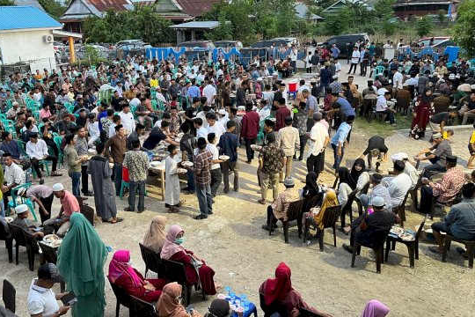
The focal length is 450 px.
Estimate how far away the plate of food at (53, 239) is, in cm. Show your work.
Edge pixels: (43, 237), (62, 239)
True span: about 30.2 cm
Span in the image = sqrt((62 - 43)^2 + (239 - 237)^2) = 19 px
Depth = focal length * true span / span in the image = 450 * 30.2 / 19 = 715.3 cm
